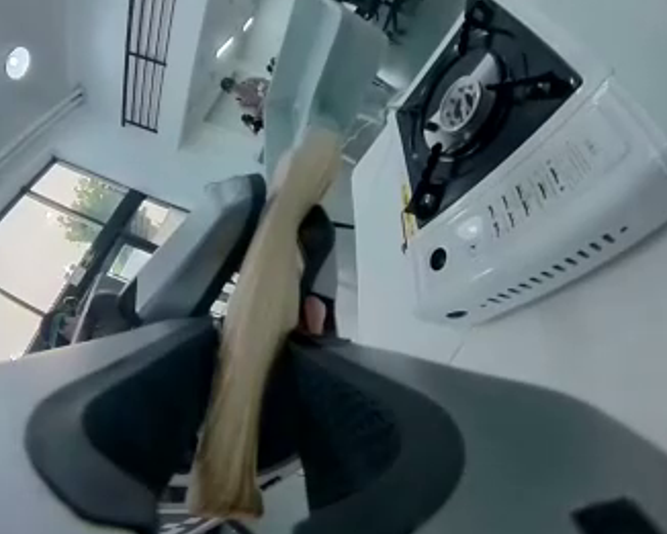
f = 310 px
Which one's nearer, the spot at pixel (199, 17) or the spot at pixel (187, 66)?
the spot at pixel (199, 17)
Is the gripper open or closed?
It is closed around a long beige object.
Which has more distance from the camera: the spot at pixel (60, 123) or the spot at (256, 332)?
the spot at pixel (60, 123)
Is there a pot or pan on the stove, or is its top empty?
The top of the stove is empty.
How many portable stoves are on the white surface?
One stove
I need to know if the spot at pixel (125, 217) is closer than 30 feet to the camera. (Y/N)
Y
